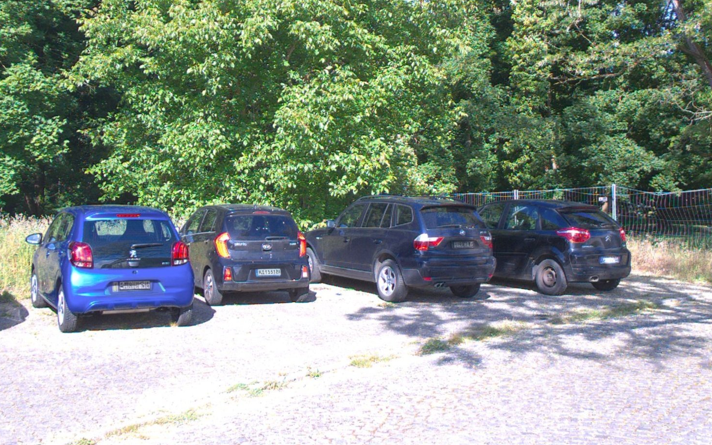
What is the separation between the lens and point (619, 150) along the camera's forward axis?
36632 millimetres

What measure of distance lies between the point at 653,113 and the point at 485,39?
866cm

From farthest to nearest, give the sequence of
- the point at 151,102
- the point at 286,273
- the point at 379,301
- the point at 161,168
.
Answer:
the point at 161,168
the point at 151,102
the point at 379,301
the point at 286,273

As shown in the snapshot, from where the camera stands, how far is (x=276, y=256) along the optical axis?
468 inches

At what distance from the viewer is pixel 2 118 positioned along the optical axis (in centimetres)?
1963

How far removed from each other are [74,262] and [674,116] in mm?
35757

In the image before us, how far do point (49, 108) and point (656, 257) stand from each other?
55.2ft

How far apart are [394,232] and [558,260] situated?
3.28 m

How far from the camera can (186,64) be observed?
20011 millimetres

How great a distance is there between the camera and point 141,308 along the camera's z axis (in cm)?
967

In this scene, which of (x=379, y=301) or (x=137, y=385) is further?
(x=379, y=301)

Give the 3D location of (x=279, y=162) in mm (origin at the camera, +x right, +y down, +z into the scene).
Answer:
(-1967, -1459, 20013)

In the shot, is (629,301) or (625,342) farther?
(629,301)

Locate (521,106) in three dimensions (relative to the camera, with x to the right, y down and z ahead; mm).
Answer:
(8131, -5416, 38698)

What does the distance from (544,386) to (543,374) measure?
1.66ft

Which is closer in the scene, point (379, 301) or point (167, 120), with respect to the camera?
point (379, 301)

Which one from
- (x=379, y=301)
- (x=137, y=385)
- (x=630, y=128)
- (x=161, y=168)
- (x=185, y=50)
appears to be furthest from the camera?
(x=630, y=128)

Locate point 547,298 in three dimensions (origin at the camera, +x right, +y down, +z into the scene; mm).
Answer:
(3328, 1249, 13757)

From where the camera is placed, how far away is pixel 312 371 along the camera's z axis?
7.30 metres

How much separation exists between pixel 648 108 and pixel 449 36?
20.1 metres

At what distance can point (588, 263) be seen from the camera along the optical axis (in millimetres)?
13966

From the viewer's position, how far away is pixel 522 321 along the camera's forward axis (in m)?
11.0

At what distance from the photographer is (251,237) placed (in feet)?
38.9
